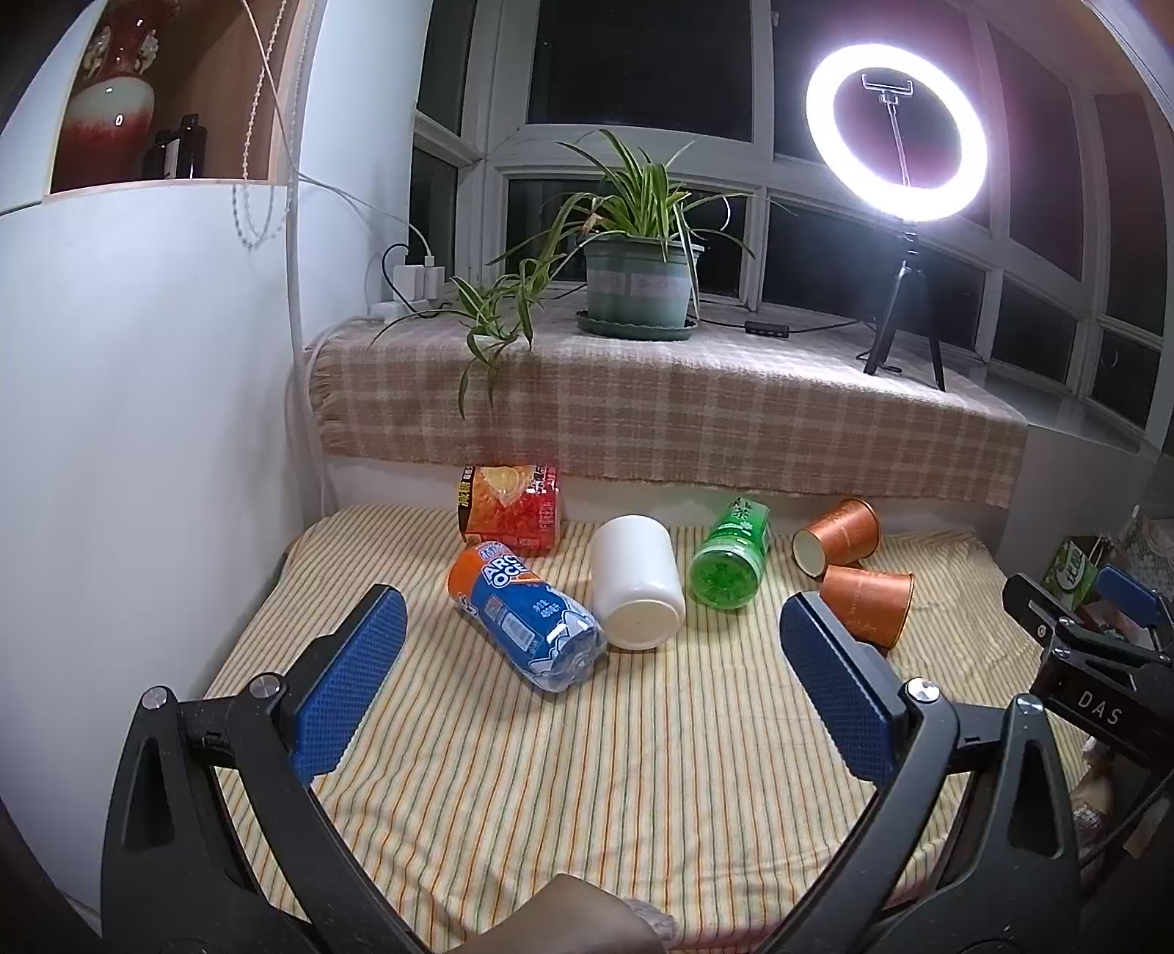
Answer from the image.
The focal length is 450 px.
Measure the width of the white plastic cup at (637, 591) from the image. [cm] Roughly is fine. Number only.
7
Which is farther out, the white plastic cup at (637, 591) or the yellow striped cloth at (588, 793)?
white plastic cup
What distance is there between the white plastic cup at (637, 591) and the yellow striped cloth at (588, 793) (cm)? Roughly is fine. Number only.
14
